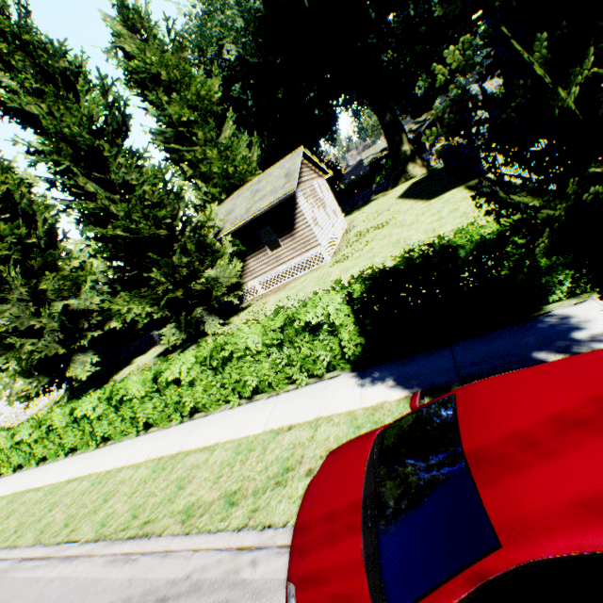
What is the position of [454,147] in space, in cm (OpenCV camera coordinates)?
(122, -122, 239)

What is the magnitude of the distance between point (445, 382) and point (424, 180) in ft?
84.1

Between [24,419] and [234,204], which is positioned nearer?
[234,204]

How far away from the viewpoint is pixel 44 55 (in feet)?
42.3

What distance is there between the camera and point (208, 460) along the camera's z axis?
255 inches

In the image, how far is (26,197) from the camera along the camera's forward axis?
1922cm

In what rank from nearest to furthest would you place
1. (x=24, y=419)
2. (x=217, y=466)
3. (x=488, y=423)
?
(x=488, y=423) < (x=217, y=466) < (x=24, y=419)

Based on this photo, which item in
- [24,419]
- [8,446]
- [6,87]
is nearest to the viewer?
[8,446]

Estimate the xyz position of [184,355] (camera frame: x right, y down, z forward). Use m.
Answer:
(-3.20, 1.48, 8.23)

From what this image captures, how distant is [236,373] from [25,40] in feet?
59.8

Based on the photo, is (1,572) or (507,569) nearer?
(507,569)

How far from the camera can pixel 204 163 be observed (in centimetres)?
2158

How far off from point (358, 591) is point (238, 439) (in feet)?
15.5

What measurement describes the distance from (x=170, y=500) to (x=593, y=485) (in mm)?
6687

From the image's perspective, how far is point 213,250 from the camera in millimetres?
17188

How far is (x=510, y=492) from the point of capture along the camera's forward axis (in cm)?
185

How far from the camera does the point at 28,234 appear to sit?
2127 centimetres

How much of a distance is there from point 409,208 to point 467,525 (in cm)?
1943

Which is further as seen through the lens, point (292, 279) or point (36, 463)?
point (292, 279)

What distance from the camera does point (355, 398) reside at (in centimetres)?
574

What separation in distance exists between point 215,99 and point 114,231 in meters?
14.9

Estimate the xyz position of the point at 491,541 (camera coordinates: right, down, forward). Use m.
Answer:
(1.11, 1.40, 1.76)

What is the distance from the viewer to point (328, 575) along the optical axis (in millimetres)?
2504
